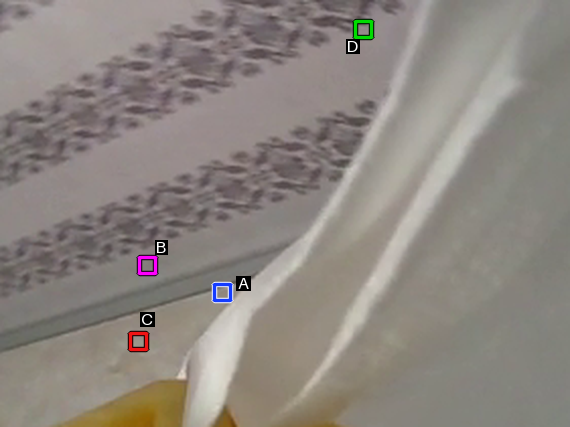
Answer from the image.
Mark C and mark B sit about 0.077 meters from each other.
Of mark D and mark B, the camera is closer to mark D.
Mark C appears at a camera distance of 0.769 meters.
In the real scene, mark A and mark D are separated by 0.293 meters, point to point.
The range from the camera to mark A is 0.746 meters.
